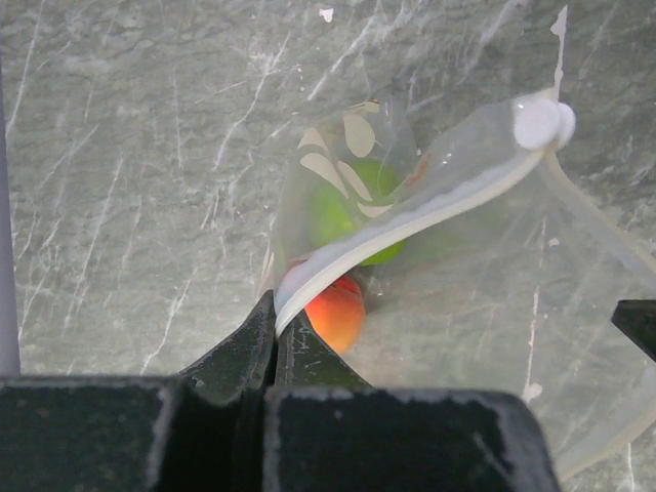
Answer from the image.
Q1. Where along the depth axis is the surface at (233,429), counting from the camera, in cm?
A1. 4.5 cm.

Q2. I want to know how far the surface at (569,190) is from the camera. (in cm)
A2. 35.4 cm.

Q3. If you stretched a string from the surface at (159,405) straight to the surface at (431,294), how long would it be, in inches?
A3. 14.3 in.

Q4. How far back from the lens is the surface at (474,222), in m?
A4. 0.368 m.

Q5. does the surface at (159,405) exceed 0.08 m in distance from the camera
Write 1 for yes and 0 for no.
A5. 0

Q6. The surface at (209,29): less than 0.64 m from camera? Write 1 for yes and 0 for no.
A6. 1

